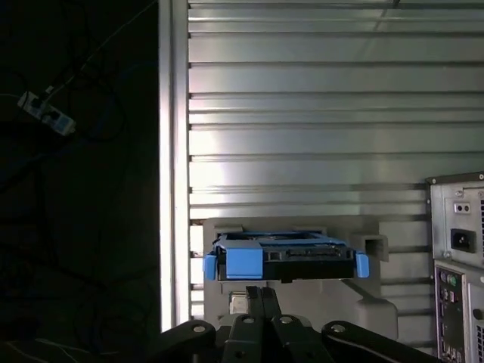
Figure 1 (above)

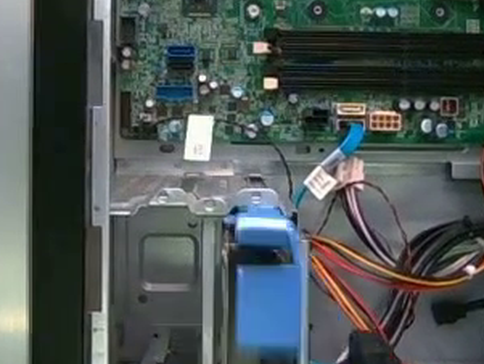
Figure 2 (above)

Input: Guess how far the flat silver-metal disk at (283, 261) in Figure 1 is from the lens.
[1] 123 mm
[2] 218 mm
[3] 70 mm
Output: 2
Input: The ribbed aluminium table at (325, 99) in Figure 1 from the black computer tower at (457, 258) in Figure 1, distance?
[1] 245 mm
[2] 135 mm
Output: 1
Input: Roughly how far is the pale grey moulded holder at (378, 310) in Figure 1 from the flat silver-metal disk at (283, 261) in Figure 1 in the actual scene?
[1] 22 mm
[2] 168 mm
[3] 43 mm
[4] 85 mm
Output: 4
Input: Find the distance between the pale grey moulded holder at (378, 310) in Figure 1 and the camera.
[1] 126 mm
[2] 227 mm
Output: 2
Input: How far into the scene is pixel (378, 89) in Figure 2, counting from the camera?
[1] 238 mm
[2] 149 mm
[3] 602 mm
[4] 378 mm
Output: 4
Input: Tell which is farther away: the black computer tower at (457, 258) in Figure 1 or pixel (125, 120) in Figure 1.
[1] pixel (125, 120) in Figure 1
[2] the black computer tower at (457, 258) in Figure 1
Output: 1
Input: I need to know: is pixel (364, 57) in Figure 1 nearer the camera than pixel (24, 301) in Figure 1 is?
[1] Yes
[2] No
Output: 1
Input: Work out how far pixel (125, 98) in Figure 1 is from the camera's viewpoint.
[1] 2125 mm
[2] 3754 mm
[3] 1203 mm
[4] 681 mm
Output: 3
